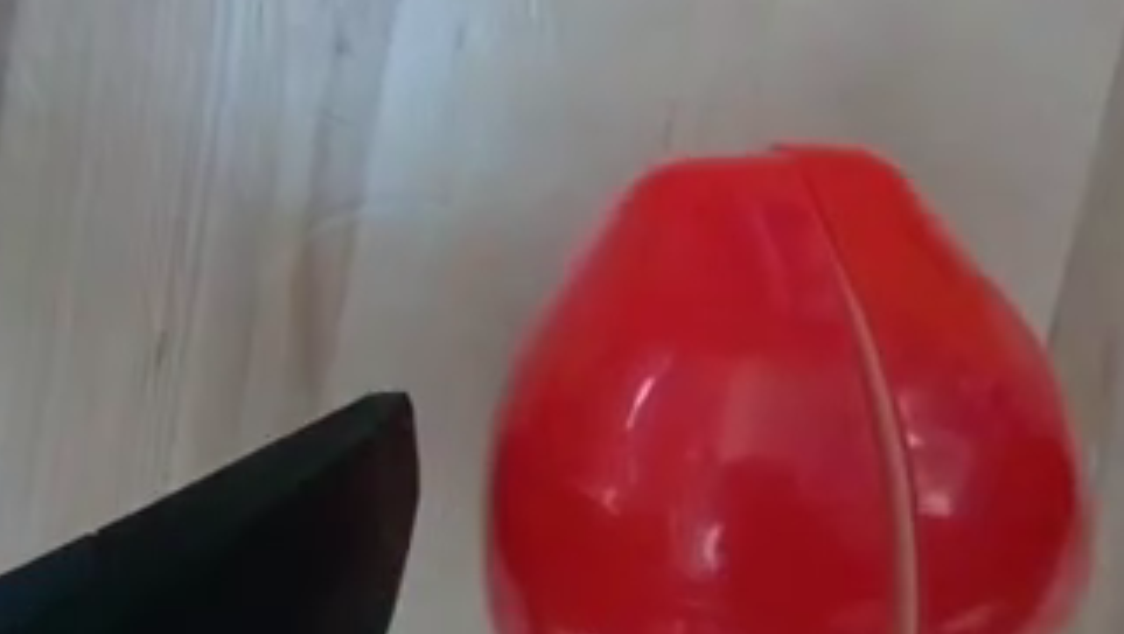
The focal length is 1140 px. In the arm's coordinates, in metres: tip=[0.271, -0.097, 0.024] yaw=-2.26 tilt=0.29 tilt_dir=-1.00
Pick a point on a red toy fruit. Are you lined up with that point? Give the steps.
Red toy fruit: at (786, 509)
Where the gripper would land: (806, 436)
Gap right in the image ≈ -0.005 m
Gap up in the image ≈ -0.002 m
Image right, in the arm's axes = (cos(yaw), sin(yaw)) = (cos(-2.26), sin(-2.26)) = (-0.636, -0.772)
Image up, in the arm's axes = (-sin(yaw), cos(yaw)) = (0.772, -0.636)
Move = gap right · image right + gap up · image up = -0.005 · (-0.636, -0.772) + (-0.002) · (0.772, -0.636) = (0.002, 0.005) m
New position = tip + move = (0.271, -0.097) + (0.002, 0.005) = (0.273, -0.092) m
Distance to move = √(0.002² + 0.005²) = 0.005 m
Lined up (within 0.02 m)? 0.005 < 0.02, so yes
